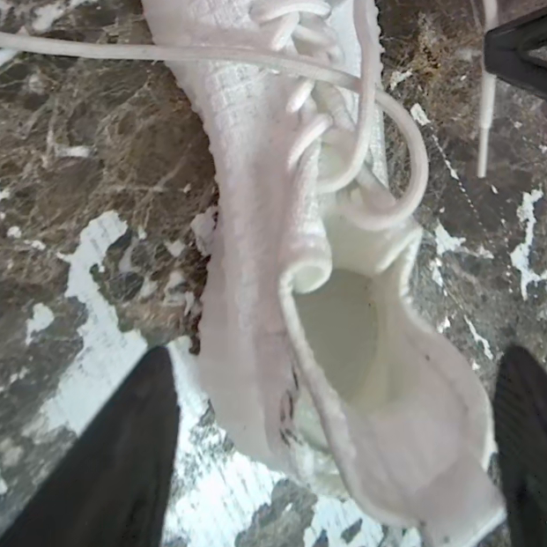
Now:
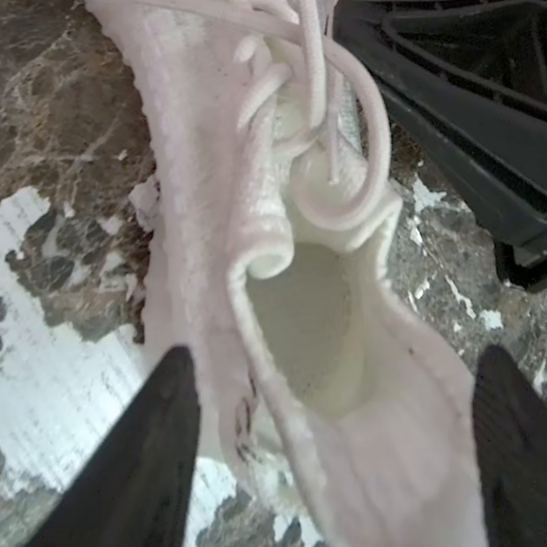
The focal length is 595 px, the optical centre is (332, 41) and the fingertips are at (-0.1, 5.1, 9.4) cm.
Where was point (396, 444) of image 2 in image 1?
[414, 431]
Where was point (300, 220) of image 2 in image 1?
[337, 244]
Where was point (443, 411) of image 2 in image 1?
[453, 406]
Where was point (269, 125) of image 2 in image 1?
[314, 162]
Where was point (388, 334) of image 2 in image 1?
[409, 343]
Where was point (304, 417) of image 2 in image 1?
[338, 403]
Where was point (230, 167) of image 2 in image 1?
[280, 197]
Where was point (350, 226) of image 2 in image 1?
[379, 250]
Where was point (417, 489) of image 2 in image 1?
[431, 466]
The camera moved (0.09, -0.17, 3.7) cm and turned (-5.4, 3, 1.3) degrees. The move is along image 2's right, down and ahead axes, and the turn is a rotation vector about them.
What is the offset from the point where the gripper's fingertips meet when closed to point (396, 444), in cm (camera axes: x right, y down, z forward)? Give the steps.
Same point in image 1: (414, 431)
Lens distortion: small
With the camera's turn undone = (414, 431) rotated by (5.4, -3, -1.3) degrees = (387, 352)
Disparity in y = 352 - 444 = -92 px
Pixels from centre = 352 - 41 = 311 px
Depth = (focal length * move down - pixels from centre * move ahead) / disparity = (595 * (-0.17) - 311 * 3.7) / (-92) = (-101.15 - 1150.7) / (-92) = -1251.85 / (-92) = 13.6 cm
Right of the camera ~ 1.5 cm
Down from the camera ~ 8.6 cm
From the fingertips = (right, down, depth) - fingertips = (1.5, 8.6, 13.6) - (-0.1, 5.1, 9.4) = (1.6, 3.5, 4.2) cm
If I closed now, would that point be between the fingertips? no
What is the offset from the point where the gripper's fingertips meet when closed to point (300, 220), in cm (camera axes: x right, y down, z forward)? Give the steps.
Same point in image 1: (337, 244)
Lens distortion: small, but non-square pixels can throw off triangulation
Depth by eye ~ 15.2 cm
Right of the camera ~ -0.8 cm
Down from the camera ~ 4.3 cm
From the fingertips = (right, down, depth) - fingertips = (-0.8, 4.3, 15.2) - (-0.1, 5.1, 9.4) = (-0.7, -0.8, 5.8) cm
If I closed now, would that point be between the fingertips? no
